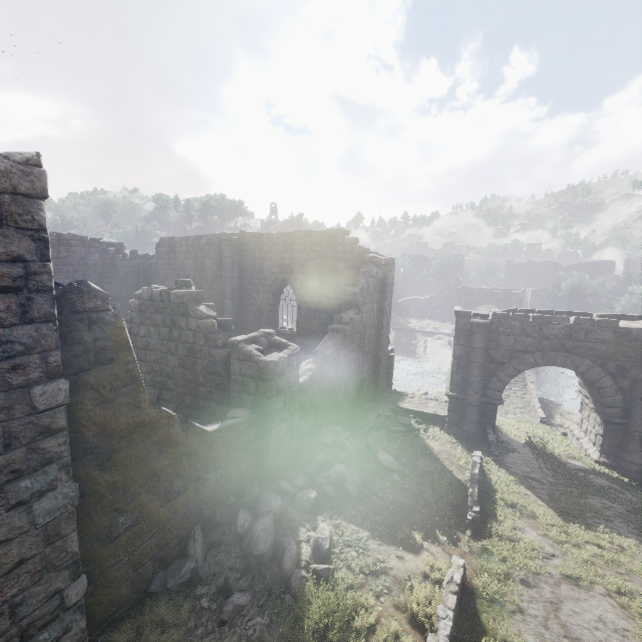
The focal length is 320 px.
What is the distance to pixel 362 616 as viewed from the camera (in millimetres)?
5352

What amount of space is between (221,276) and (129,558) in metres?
18.0

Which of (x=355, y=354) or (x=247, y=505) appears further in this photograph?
(x=355, y=354)

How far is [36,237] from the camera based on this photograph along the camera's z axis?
3736 millimetres

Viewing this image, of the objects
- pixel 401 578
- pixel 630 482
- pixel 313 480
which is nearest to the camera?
pixel 401 578

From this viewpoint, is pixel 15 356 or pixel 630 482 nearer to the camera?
pixel 15 356

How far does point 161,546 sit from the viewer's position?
5.98 meters

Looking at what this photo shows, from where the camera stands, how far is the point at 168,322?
996cm

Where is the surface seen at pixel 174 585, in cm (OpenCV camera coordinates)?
(-269, 484, 588)

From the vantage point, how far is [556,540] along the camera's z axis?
297 inches

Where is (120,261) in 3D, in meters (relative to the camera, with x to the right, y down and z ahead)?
(-14.99, -4.47, 24.05)

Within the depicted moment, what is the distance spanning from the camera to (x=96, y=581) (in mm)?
4934

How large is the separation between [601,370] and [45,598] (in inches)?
642

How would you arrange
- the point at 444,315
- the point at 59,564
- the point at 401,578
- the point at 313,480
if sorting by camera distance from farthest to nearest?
the point at 444,315, the point at 313,480, the point at 401,578, the point at 59,564

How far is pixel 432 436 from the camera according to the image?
548 inches

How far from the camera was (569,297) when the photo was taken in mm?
42844

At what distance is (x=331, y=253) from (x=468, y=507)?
514 inches

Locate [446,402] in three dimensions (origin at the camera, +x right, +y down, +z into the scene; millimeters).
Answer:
(6404, 4159, 16328)

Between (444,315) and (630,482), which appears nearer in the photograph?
(630,482)

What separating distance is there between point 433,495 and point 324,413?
168 inches

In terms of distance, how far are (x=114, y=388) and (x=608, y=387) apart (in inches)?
623

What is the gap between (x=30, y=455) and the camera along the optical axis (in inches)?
152

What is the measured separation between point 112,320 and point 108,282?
22.5 m
